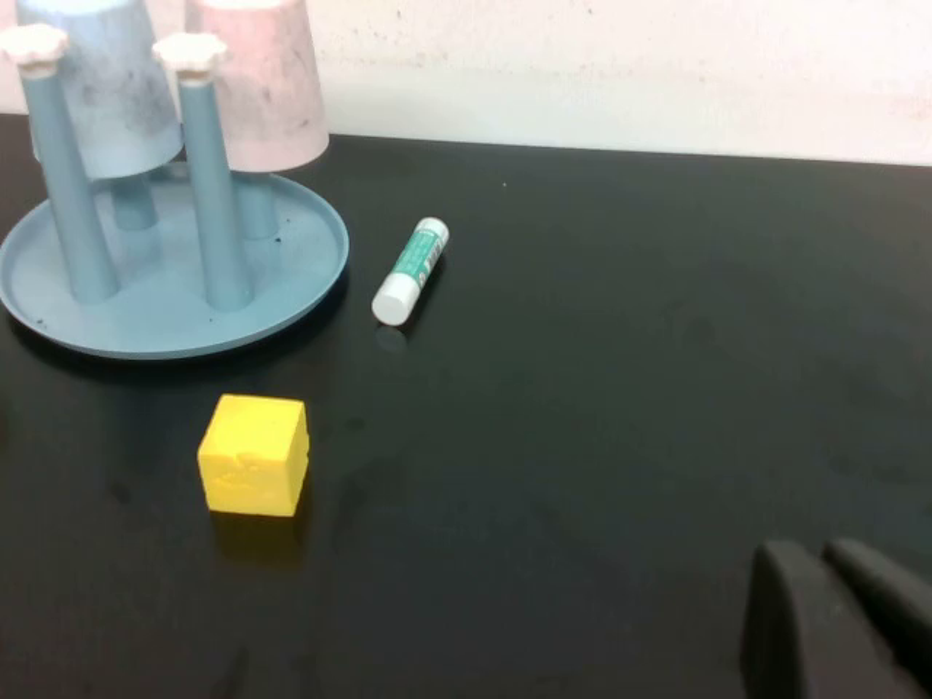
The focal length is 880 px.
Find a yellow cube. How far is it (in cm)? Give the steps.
Location: (254, 450)
Edge pixels: (248, 512), (258, 397)
Span in the image = √((258 − 248)² + (512 − 397)²) = 115 px
Physical span ≈ 4.5 cm
Depth = focal length × physical span / span in the image = 880 × 4.5 / 115 = 34.4 cm
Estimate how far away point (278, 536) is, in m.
0.343
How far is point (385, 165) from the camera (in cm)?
58.0
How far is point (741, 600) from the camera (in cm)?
33.5
